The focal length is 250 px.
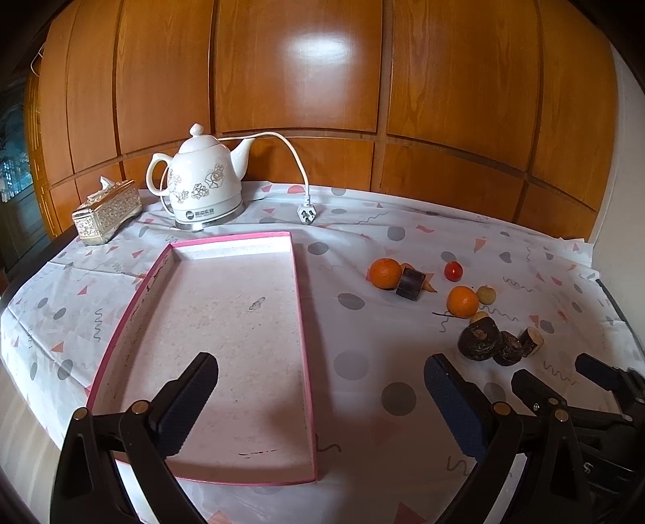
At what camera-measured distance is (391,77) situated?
357mm

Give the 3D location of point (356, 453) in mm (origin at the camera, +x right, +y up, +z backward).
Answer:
(26, -123, -144)

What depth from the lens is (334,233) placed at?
374 mm

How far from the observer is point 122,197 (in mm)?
425

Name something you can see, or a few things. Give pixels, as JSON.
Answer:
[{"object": "tray", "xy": [296, 323]}]

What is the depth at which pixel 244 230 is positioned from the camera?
1.269ft

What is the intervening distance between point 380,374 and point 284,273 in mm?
169

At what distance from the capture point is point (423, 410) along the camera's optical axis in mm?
170

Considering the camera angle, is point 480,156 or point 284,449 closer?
point 284,449

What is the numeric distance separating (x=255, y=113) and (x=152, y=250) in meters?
0.357

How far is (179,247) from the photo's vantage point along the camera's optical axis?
318 mm

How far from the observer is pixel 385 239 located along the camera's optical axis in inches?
15.37

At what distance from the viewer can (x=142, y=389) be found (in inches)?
6.46

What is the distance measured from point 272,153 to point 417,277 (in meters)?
0.419

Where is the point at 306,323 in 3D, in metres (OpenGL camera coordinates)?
(-0.013, -0.042, -0.242)

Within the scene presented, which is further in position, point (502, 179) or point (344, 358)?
point (502, 179)

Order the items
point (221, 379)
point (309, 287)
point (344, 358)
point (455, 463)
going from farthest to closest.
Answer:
point (309, 287) > point (344, 358) > point (221, 379) > point (455, 463)

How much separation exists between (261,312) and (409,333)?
0.155 m
